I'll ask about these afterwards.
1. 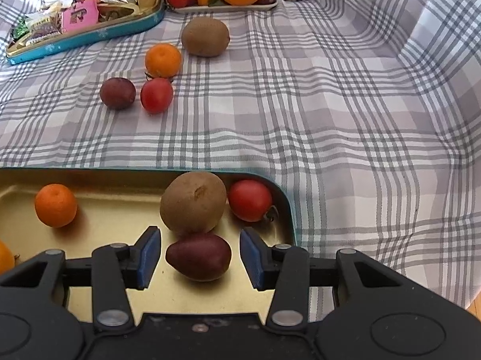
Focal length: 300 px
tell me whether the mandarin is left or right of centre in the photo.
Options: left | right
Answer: left
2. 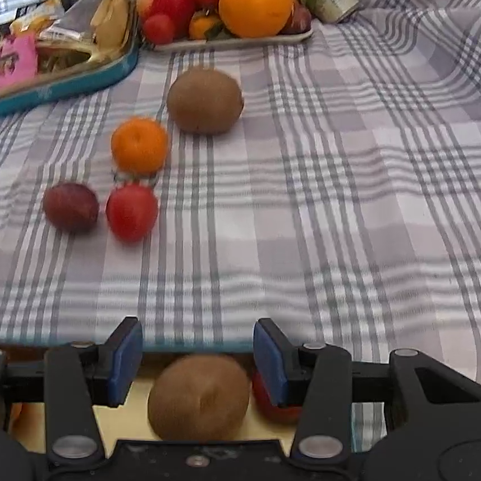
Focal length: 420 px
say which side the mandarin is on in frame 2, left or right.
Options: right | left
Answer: left
